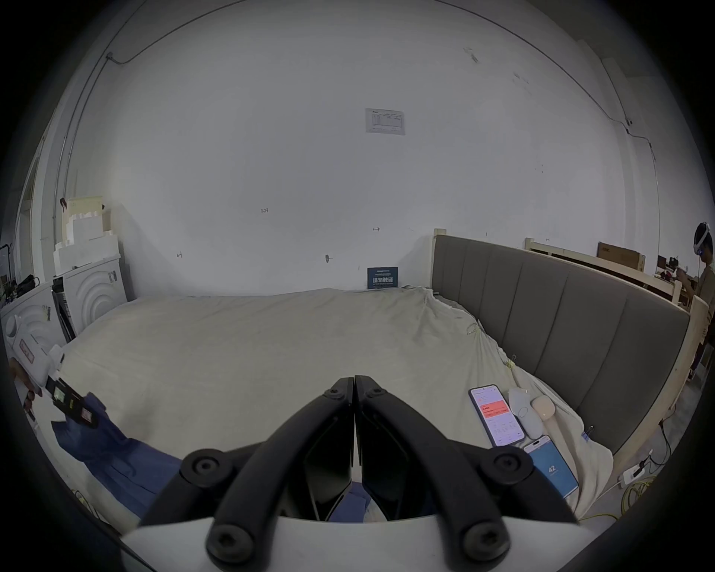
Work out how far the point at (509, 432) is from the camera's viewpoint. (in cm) 28 cm
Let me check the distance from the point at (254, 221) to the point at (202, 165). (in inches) 21 in
